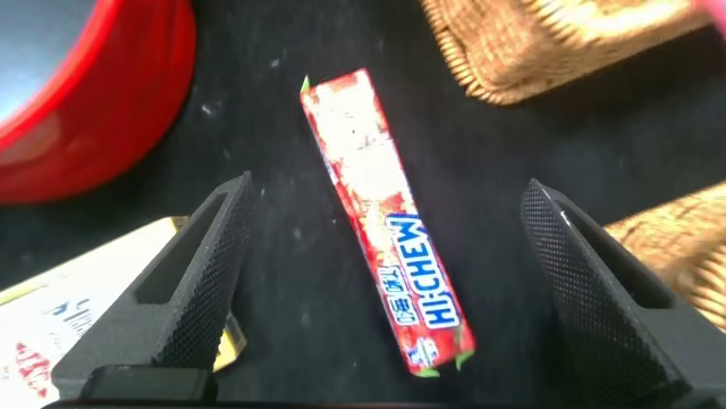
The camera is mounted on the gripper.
how far away is the candy @ [380, 222] from the camera in this shot
a: 143 mm b: 72 mm c: 18 mm d: 36 mm
Answer: a
Depth to the spot at pixel [430, 114], please.
a: 166 mm b: 118 mm
Answer: a
The spot at pixel [102, 283] and the spot at pixel [152, 301]: which is further from the camera?
a: the spot at pixel [102, 283] b: the spot at pixel [152, 301]
Answer: a
Please verify whether the lens is less than 200 mm from the spot at pixel [28, 168].
a: Yes b: No
Answer: a
depth from camera for the spot at pixel [159, 141]
a: 51 mm b: 74 mm c: 107 mm d: 154 mm
Answer: d
Give me the range from the camera to the spot at pixel [596, 94].
a: 174 mm b: 321 mm
Answer: a
